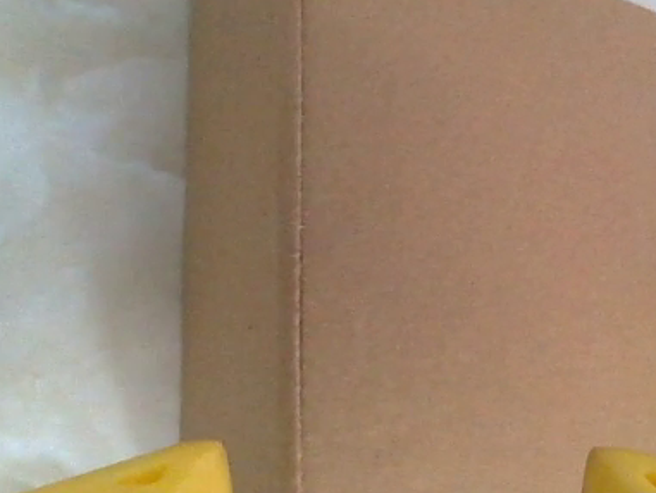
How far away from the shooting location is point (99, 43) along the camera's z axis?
16.1cm

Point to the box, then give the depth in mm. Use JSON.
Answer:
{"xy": [448, 245], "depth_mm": 144}

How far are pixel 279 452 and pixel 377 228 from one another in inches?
1.81

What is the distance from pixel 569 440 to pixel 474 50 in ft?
0.314

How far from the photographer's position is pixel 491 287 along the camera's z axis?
150mm

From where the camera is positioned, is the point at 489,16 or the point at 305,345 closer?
the point at 305,345

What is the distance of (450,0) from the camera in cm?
14.8

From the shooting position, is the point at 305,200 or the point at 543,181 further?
the point at 543,181

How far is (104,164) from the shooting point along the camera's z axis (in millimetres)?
160

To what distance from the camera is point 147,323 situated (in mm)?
163

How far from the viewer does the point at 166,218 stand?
16.6 cm

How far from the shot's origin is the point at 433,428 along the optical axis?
5.49 inches

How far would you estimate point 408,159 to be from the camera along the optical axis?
0.140 metres

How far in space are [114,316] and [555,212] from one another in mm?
107

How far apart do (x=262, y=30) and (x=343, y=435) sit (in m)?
0.080

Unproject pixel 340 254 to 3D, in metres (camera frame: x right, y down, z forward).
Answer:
(0.003, 0.001, 0.130)

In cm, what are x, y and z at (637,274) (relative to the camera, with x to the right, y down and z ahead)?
(8.5, 0.8, 17.8)
